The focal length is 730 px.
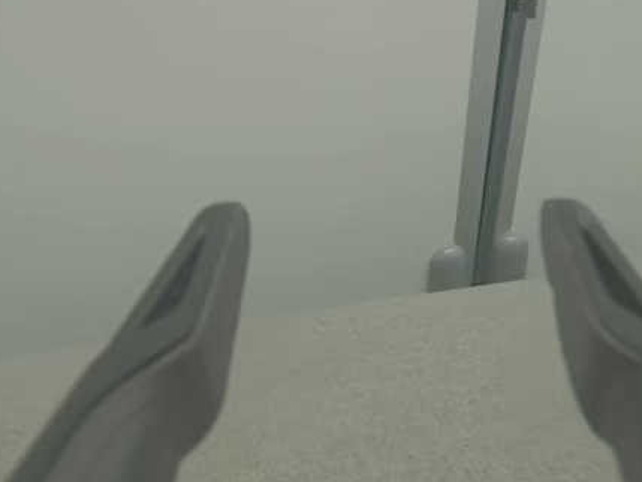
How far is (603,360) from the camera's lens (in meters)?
0.079

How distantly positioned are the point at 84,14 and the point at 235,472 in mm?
388

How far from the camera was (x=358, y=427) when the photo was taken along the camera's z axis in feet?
1.048

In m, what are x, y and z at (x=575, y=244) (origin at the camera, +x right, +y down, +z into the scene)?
(0.032, 0.001, 0.091)

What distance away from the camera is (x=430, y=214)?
2.359 feet

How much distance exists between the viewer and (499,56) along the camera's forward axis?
2.175 ft

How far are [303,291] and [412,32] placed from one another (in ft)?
0.867

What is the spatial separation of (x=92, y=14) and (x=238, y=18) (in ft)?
0.355

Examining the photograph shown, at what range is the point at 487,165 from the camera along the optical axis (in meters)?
0.719

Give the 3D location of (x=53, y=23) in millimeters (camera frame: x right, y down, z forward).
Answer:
(-195, -160, 548)

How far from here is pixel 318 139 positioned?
25.49 inches

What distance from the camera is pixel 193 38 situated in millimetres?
578

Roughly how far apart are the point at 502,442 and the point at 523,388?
0.132ft

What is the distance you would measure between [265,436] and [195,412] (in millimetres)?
243

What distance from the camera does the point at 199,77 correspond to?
594 millimetres

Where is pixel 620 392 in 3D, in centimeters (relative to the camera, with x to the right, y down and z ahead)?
(3.2, 1.7, 7.8)

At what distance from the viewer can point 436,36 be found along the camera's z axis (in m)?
0.633
